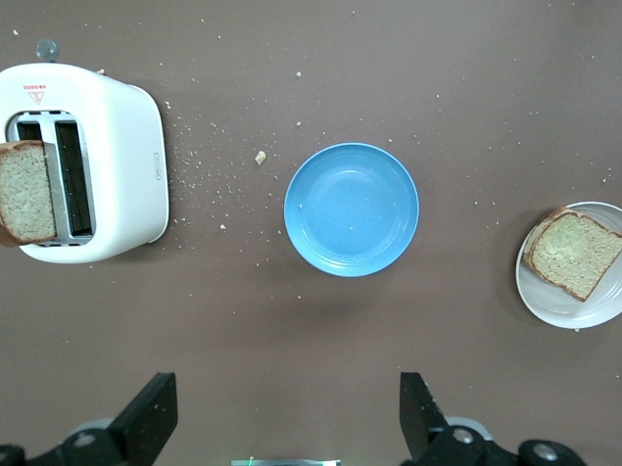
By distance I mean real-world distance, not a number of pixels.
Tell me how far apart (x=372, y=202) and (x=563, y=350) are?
1.320ft

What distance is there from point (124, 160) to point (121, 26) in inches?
9.26

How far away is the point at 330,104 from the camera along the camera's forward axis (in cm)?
55.4

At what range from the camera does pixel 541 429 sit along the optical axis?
636 mm

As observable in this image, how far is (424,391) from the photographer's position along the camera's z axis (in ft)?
0.427

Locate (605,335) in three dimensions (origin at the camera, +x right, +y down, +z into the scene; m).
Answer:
(0.477, 0.166, 0.604)

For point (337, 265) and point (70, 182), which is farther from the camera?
point (337, 265)

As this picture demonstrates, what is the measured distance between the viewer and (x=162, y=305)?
0.617m

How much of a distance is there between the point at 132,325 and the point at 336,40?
0.547 m

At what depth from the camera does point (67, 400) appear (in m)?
0.654

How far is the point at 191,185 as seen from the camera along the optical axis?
58.1 cm

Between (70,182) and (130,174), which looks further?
(130,174)

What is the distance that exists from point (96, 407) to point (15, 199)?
1.451 ft

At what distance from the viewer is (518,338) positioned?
0.609 m

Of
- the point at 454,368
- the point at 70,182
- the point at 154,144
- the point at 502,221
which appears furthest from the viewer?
the point at 454,368

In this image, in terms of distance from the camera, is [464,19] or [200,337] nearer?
[464,19]

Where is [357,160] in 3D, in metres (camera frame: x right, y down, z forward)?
(0.067, -0.106, 0.555)

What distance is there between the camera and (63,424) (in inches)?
26.09

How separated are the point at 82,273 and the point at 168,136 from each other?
0.872ft

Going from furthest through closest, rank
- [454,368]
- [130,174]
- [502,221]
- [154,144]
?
[454,368], [502,221], [154,144], [130,174]

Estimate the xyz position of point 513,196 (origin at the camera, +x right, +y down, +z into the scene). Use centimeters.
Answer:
(30.7, -5.5, 57.0)

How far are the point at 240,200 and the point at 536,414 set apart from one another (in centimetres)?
60.9

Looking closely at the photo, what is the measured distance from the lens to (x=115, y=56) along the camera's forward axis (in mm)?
551
